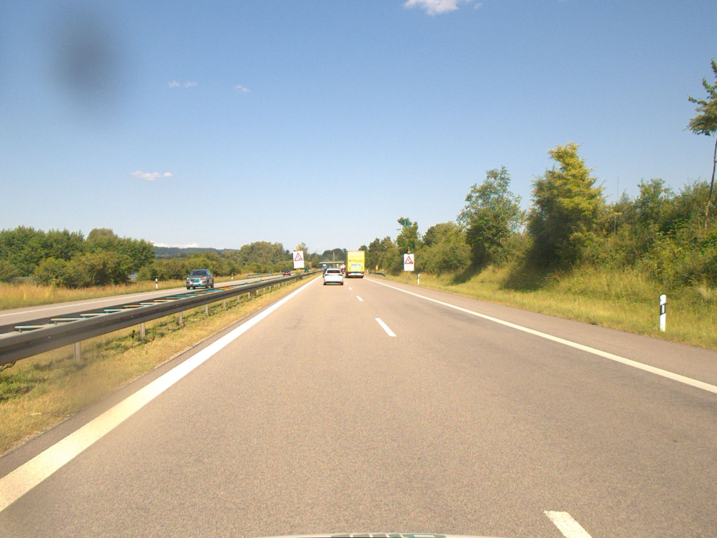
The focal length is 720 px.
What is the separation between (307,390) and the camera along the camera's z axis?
9084 mm

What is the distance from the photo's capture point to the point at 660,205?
35997 millimetres

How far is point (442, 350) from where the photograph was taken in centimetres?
1348

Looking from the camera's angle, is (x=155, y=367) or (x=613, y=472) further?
(x=155, y=367)

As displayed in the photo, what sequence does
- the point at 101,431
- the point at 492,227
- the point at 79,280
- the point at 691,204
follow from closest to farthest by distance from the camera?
the point at 101,431 < the point at 691,204 < the point at 492,227 < the point at 79,280

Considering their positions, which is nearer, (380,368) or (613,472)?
(613,472)

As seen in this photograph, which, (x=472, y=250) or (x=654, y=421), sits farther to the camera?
(x=472, y=250)

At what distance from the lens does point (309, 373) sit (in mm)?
10440

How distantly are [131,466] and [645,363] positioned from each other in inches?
356

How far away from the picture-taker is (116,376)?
31.8 feet

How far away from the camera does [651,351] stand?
13.6 metres

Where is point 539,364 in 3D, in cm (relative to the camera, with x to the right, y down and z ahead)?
(291, 146, 1169)

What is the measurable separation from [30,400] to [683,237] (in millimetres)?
24535

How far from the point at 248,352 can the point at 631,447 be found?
7963 mm

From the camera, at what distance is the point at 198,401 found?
828 cm

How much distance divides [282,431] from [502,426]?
215cm

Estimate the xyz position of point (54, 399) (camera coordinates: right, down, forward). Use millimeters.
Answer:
(-3408, 1399, 8088)

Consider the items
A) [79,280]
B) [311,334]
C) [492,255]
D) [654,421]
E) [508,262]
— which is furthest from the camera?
[79,280]

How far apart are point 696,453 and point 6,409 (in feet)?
21.9

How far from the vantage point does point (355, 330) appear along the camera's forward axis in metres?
17.5

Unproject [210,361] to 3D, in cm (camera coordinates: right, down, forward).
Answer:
(-240, 143, 1173)

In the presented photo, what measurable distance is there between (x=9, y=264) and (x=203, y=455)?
62575 mm

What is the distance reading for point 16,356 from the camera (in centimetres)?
814
